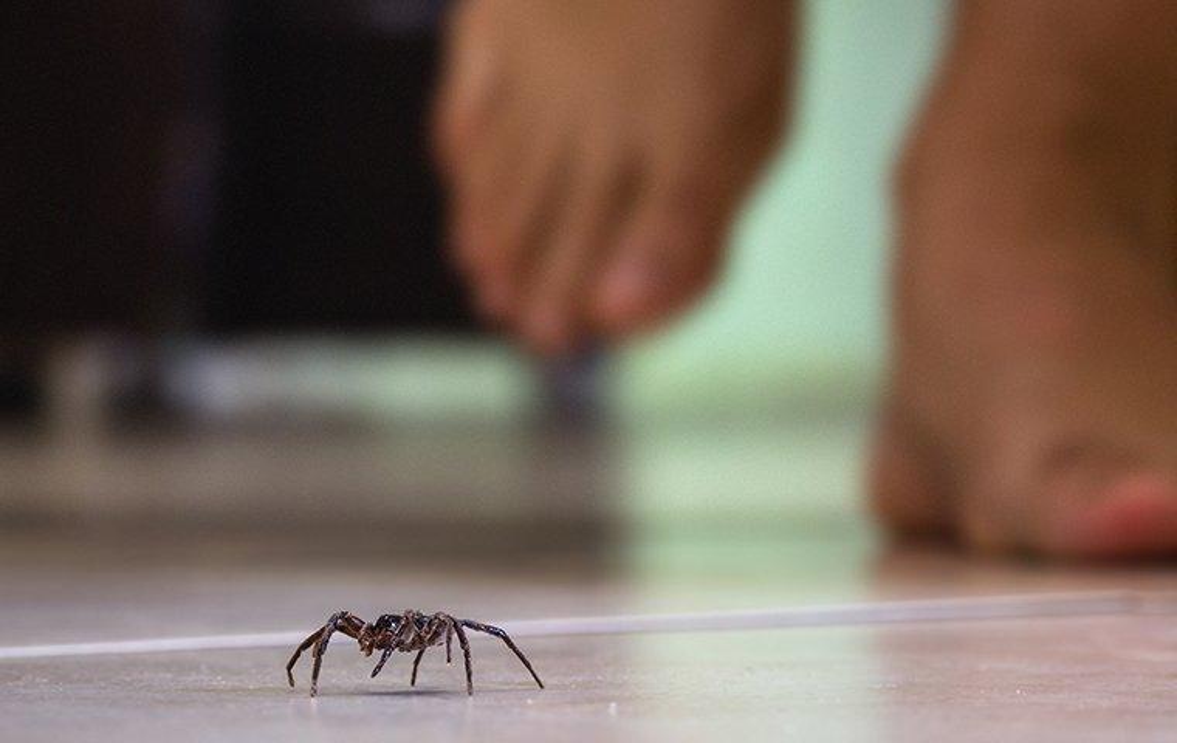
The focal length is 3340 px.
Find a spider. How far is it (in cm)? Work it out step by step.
Pixel: (398, 640)
Edges: (296, 649), (510, 640)
Apparent size = √((510 - 296)² + (649 - 640)²) = 214 px
Actual size ≈ 3.2 cm
Depth = focal length × actual size / apparent size = 3340 × 3.2 / 214 = 49.9 cm
